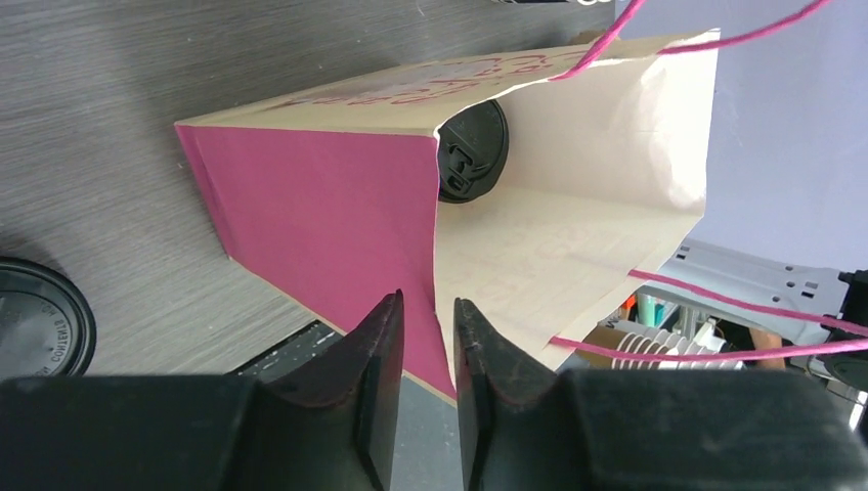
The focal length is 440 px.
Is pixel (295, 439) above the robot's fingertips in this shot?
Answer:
No.
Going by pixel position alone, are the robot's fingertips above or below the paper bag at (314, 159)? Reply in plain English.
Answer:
In the camera image, the robot's fingertips are below the paper bag at (314, 159).
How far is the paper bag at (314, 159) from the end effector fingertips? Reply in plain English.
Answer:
The gap is 6.8 cm.
